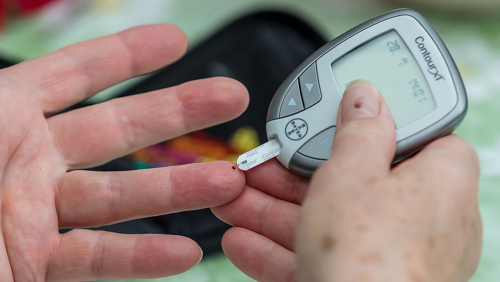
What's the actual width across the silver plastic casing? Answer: 4.9 centimeters
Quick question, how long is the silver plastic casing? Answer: 7.1 centimeters
